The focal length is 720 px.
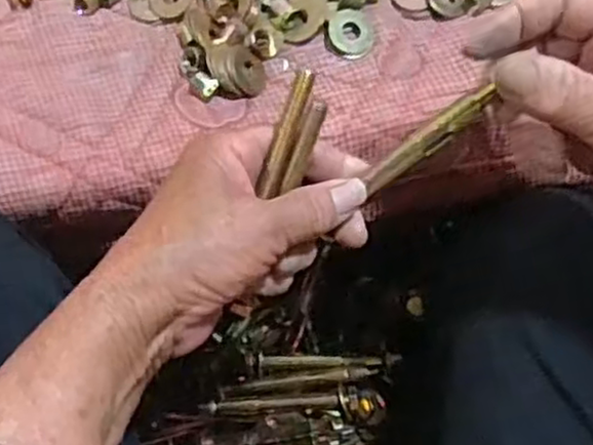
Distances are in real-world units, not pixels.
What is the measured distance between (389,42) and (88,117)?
6.62 inches

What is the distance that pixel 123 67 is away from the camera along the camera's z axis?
39.4 cm

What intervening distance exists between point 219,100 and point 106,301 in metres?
0.15

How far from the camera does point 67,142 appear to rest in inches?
14.60

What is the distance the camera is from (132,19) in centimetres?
41.0

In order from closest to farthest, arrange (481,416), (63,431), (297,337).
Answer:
1. (63,431)
2. (481,416)
3. (297,337)

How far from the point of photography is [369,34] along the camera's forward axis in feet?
1.37

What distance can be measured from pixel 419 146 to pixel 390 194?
0.383 ft

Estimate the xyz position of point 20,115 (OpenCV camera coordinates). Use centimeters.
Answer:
(-14.6, -5.7, 37.4)

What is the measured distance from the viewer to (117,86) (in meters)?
0.39

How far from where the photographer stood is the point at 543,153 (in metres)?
0.33

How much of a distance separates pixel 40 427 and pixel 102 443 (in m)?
0.03

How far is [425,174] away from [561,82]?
0.463 feet

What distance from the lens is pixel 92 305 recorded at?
0.28m

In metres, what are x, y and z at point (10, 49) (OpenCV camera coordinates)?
(-0.157, -0.095, 0.392)

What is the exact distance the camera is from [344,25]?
0.41m

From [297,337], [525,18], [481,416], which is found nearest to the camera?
[525,18]

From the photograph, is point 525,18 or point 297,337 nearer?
point 525,18

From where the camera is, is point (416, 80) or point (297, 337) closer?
point (416, 80)

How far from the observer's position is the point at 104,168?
36.9 cm

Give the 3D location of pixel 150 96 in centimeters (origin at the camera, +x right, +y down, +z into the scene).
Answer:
(-7.9, -6.7, 38.9)

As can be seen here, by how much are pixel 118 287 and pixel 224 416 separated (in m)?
0.25
